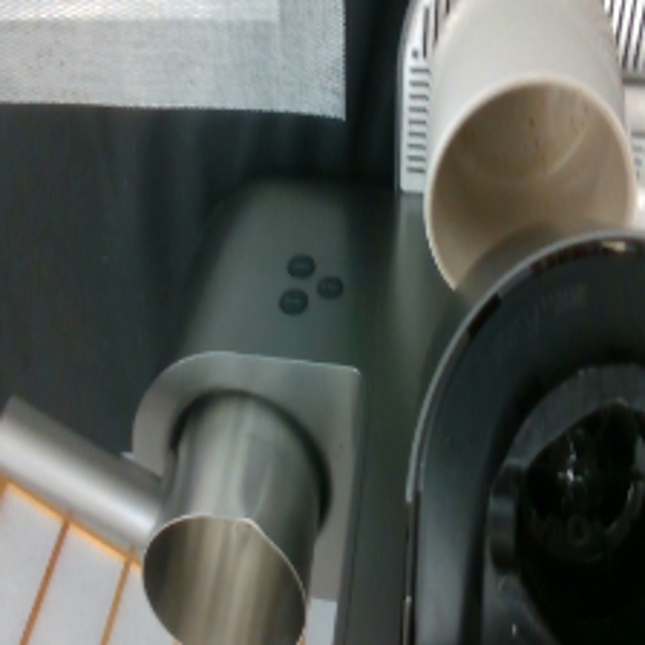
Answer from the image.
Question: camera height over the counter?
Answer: 39.9 cm.

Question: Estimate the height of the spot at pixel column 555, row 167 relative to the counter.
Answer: 3.1 cm.

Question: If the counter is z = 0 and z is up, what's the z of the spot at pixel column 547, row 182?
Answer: 3.4 cm.

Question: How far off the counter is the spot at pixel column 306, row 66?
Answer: 0.0 cm.

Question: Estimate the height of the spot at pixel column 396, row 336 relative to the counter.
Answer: 11.0 cm.

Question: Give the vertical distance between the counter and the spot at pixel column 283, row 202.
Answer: 3.2 cm.

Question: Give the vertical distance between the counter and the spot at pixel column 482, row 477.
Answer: 26.6 cm.

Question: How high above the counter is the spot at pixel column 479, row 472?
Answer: 26.5 cm.

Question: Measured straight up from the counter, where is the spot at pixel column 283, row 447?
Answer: 14.1 cm.

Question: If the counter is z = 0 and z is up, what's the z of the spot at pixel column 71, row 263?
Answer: 0.0 cm.

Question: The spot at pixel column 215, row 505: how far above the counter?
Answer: 18.0 cm.

